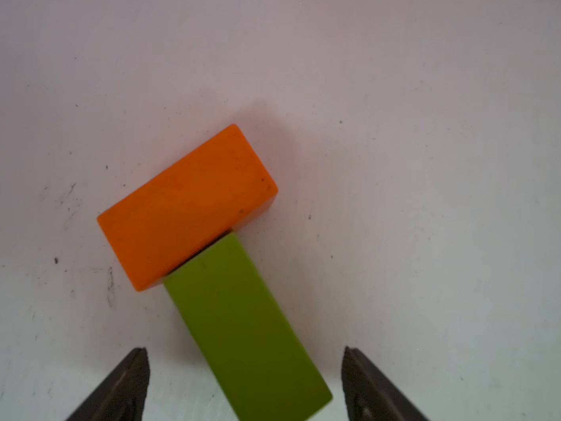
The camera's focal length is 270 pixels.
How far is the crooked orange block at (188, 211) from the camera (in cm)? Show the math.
True size ≈ 3.0 cm
Edge pixels: (162, 172), (210, 243)
Size in the image = sqrt((210 - 162)^2 + (243 - 172)^2) = 86 px
Distance from the camera = focal length * true size / size in the image = 270 * 3.0 / 86 = 9.4 cm
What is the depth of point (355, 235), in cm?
12.1
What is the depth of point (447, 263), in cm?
11.9
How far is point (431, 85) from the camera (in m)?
0.130
